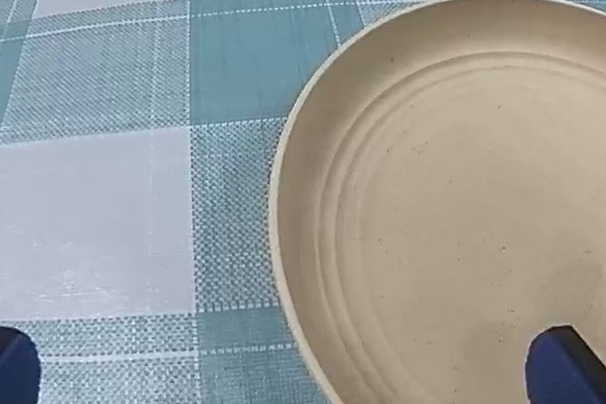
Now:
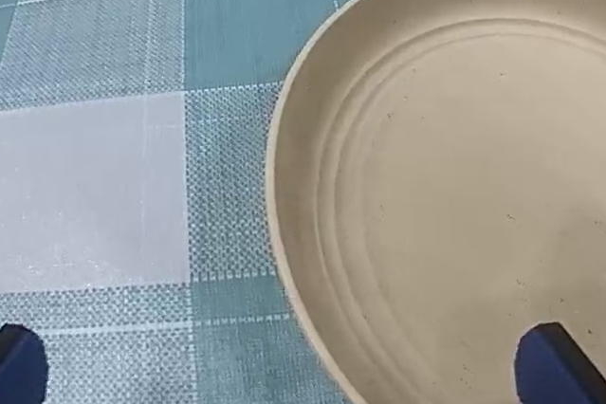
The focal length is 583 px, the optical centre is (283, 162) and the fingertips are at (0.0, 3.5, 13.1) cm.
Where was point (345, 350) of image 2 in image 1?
[344, 378]
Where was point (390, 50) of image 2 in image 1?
[392, 85]
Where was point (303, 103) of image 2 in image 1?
[307, 138]
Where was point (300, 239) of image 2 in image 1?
[301, 271]
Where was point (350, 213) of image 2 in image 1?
[351, 245]
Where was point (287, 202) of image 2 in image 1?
[290, 235]
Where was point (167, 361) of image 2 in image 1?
[173, 389]
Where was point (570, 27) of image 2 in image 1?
[568, 60]
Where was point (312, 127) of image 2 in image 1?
[315, 161]
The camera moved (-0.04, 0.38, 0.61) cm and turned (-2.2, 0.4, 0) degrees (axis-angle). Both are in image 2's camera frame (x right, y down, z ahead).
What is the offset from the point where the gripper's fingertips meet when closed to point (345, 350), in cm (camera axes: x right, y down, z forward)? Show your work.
In image 1: (344, 378)
Lens distortion: small
With the camera's turn undone = (344, 378) rotated by (2.2, -0.4, 0) degrees = (339, 353)
Shift in x = 339 - 345 = -6 px, too small to triangulate
Depth by eye ≈ 13.2 cm
Right of the camera ≈ 1.5 cm
Down from the camera ≈ 4.5 cm
From the fingertips = (right, down, depth) - fingertips = (1.5, 4.5, 13.2) - (0.0, 3.5, 13.1) = (1.5, 1.0, 0.1) cm
Between the fingers? yes
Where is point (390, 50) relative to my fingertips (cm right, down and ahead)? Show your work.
In image 1: (392, 85)
Lens distortion: too large to triangulate
Depth by eye ≈ 19.5 cm
Right of the camera = (x - centre x) · depth / focal length = (390 - 283) · 19.5 / 583 = 3.6 cm
Down from the camera = (y - centre y) · depth / focal length = (50 - 162) · 19.5 / 583 = -3.7 cm
From the fingertips = (right, down, depth) - fingertips = (3.6, -3.7, 19.5) - (0.0, 3.5, 13.1) = (3.6, -7.2, 6.4) cm
Between the fingers? no
